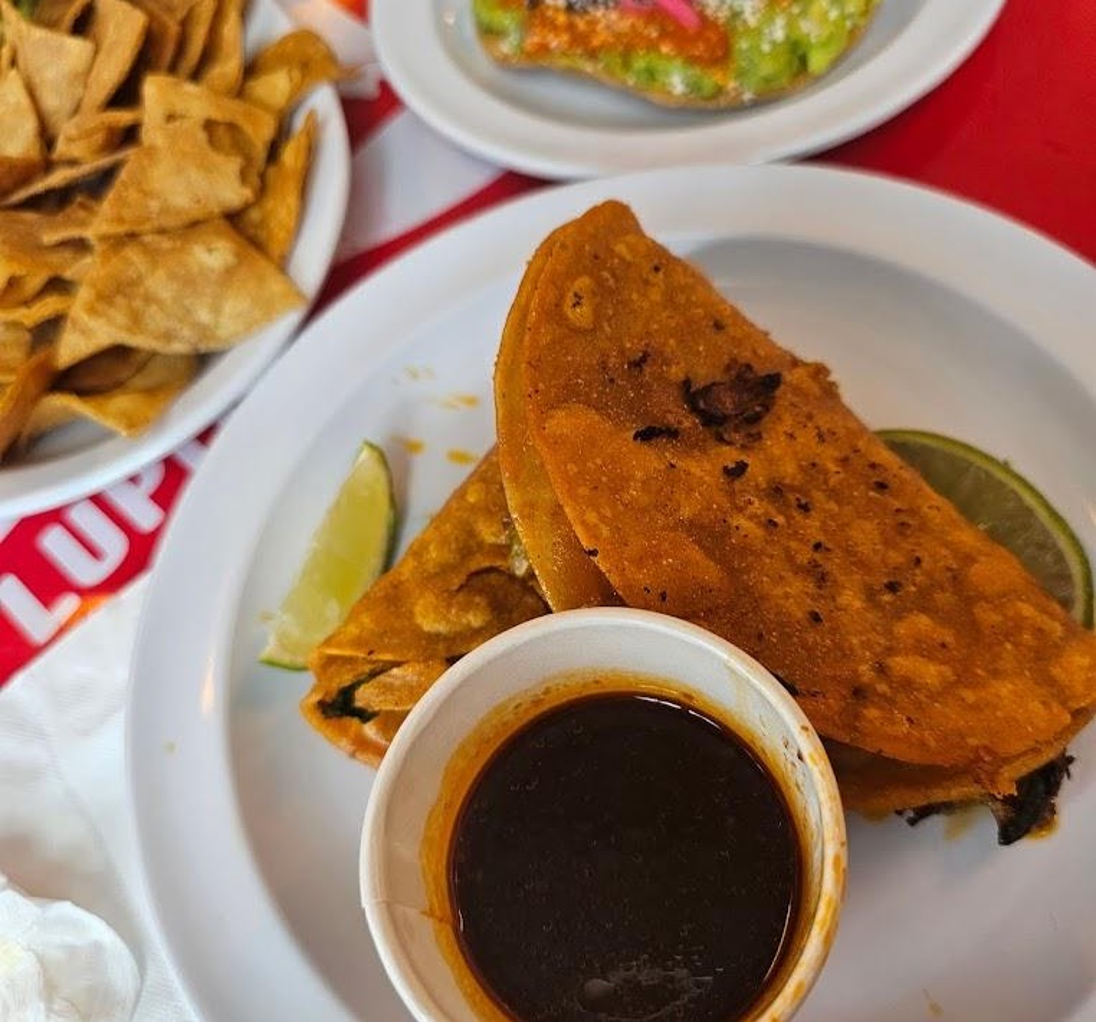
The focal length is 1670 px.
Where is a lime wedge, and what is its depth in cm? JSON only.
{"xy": [335, 561], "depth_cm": 36.2}
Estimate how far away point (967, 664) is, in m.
0.295
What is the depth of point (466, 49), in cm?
43.9
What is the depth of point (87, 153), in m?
0.415
